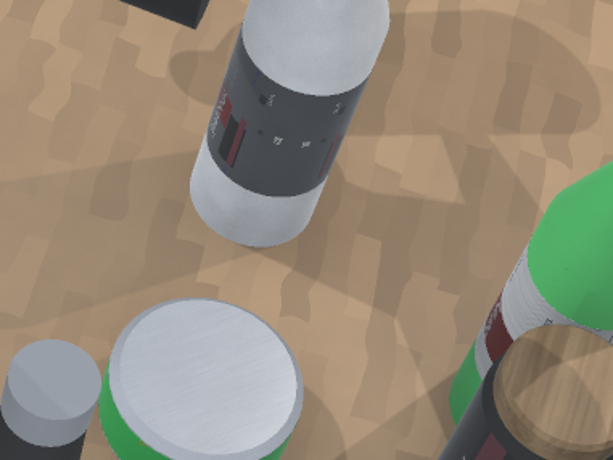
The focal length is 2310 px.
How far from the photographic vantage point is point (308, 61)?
96.7 cm

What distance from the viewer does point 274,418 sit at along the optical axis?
98.2 cm

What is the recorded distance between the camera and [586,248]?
92.4cm

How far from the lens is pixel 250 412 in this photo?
981 millimetres

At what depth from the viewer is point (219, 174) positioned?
1.048 meters

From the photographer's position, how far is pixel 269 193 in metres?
1.042
